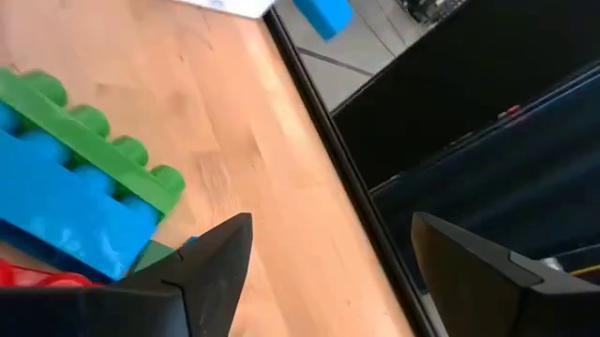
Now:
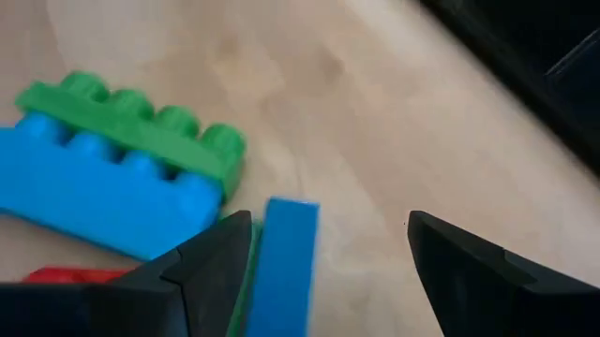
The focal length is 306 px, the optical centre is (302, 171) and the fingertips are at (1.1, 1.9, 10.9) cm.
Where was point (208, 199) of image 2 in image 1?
[151, 226]
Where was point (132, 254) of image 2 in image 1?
[84, 262]
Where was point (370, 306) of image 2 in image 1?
out of view
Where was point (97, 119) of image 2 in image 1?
[59, 125]
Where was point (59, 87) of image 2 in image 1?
[21, 80]
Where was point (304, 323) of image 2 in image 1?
out of view
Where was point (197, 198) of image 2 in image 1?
[142, 223]
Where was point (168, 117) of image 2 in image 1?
[125, 144]
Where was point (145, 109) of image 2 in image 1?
[104, 130]
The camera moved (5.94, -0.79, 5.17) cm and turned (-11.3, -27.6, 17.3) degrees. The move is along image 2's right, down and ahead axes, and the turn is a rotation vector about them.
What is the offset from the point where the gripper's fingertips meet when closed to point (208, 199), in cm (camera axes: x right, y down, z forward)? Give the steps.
Match in image 1: (151, 226)
Lens distortion: small
Corrected for the turn = (151, 226) rotated by (11.3, 27.6, -17.3) degrees = (320, 179)
Shift in x = 320 − 208 = 112 px
Pixels from centre = 320 − 302 = 18 px
Depth = (focal length × move right − pixels from centre × move ahead) / shift = (306 × 5.94 − 18 × 5.17) / 112 = (1817.64 − 93.06) / 112 = 1724.58 / 112 = 15.4 cm
Right of the camera = (x − centre x) × depth / focal length = (208 − 302) × 15.4 / 306 = -4.7 cm
Down from the camera = (y − centre y) × depth / focal length = (199 − 171) × 15.4 / 306 = 1.4 cm
Offset = (right, down, depth) − fingertips = (-4.7, 1.4, 15.4) − (1.1, 1.9, 10.9) = (-5.8, -0.5, 4.5) cm
Would the fingertips close on that exact spot? no
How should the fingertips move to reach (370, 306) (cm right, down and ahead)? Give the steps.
Match in image 1: out of view, so can't triangulate
Depth by eye ≈ 16.7 cm
Right of the camera = (x − centre x) × depth / focal length = (370 − 302) × 16.7 / 306 = 3.7 cm
Down from the camera = (y − centre y) × depth / focal length = (306 − 171) × 16.7 / 306 = 7.4 cm
Offset = (right, down, depth) − fingertips = (3.7, 7.4, 16.7) − (1.1, 1.9, 10.9) = (2.6, 5.5, 5.8) cm
Would the fingertips close on that exact spot? no
